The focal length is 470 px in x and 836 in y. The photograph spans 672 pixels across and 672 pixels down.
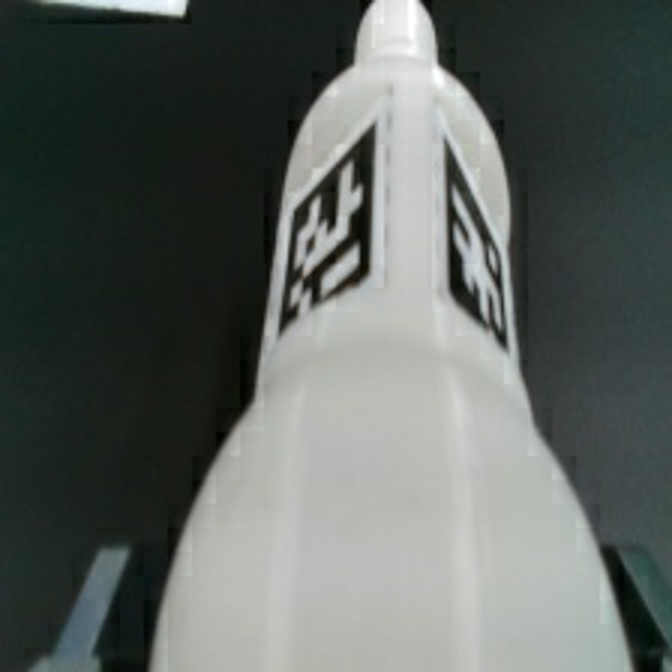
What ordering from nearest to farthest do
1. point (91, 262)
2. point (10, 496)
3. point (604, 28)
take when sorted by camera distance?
point (10, 496) < point (91, 262) < point (604, 28)

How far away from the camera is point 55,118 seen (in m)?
0.137

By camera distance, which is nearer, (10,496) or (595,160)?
(10,496)

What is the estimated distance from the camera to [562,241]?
0.122 metres

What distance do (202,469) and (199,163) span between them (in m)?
0.052

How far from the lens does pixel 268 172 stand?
132 mm

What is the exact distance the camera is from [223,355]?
0.116 m

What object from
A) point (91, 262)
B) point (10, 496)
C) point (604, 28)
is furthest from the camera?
point (604, 28)

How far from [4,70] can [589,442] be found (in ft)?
0.558

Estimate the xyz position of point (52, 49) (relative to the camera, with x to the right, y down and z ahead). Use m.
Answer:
(-0.088, -0.048, 0.145)

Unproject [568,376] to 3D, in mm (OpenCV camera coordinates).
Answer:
(53, 6, 111)

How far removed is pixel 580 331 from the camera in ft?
0.375

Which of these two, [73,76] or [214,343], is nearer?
[214,343]

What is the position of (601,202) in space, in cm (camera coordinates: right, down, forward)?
(6.9, -1.9, 12.7)

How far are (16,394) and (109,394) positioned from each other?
0.069 feet

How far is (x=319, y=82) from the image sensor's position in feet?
0.467

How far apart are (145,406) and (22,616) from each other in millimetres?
33

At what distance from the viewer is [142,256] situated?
124 mm

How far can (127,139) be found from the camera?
5.35 inches

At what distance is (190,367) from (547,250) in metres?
0.091

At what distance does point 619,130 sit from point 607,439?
0.189 ft

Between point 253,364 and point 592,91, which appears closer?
point 253,364

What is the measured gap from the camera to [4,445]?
107 mm
